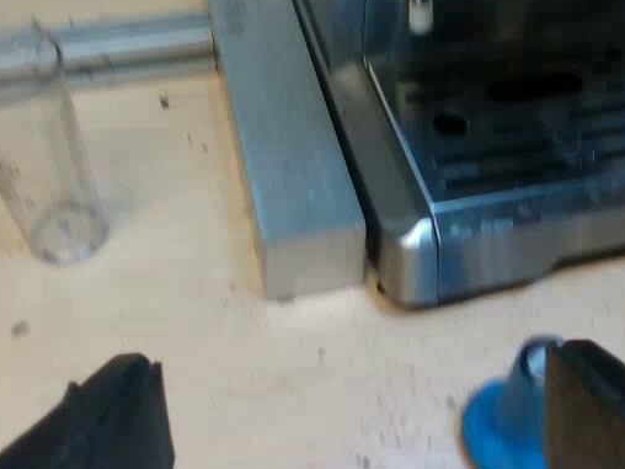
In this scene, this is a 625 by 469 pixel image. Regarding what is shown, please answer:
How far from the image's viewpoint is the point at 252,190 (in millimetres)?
362

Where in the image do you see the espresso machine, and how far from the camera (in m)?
(523, 133), 0.379 m

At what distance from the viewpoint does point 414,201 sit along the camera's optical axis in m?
0.352

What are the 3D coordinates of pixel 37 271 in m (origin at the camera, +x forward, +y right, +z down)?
(0.394, -0.143, 0.019)

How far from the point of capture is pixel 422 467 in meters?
0.328

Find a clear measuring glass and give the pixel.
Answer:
(28,145)

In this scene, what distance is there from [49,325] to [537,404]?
0.234m

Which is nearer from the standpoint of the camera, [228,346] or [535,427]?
[535,427]

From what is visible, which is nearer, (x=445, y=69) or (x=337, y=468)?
(x=337, y=468)

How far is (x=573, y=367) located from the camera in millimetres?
104

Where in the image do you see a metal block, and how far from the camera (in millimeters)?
(283,158), 375 millimeters

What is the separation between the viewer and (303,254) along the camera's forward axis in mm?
355

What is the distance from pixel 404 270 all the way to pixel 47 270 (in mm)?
186

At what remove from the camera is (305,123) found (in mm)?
391

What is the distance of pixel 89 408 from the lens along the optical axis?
9.6 cm

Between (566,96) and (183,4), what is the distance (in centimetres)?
28.2

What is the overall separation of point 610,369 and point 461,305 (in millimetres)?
282

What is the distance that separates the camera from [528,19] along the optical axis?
0.419m

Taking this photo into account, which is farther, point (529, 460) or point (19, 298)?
point (19, 298)

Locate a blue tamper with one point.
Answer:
(508, 431)

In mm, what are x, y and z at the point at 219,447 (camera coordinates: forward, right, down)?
(334, -41, 95)
